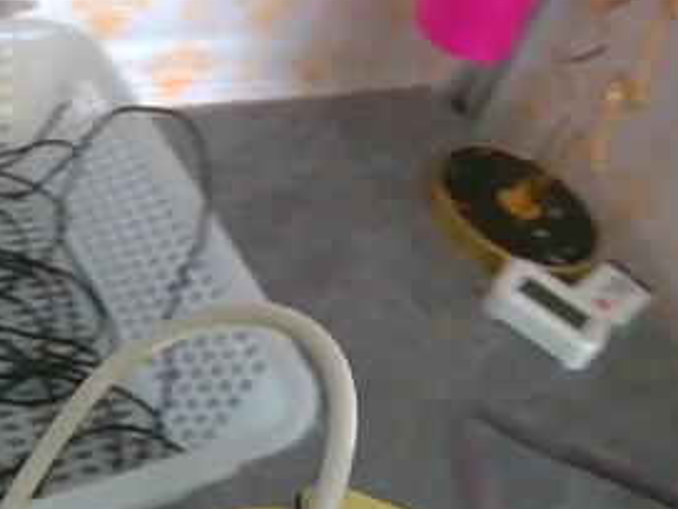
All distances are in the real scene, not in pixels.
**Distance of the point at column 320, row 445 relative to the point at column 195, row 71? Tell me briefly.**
33.9 cm

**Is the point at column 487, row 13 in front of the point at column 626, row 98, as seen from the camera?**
yes

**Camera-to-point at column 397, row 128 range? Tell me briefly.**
That's 89.9 cm.

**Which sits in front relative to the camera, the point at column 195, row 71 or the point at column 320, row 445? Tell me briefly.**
The point at column 320, row 445 is closest.

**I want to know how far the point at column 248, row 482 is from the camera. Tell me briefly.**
The depth is 56.7 cm.

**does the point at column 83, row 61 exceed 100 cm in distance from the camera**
no

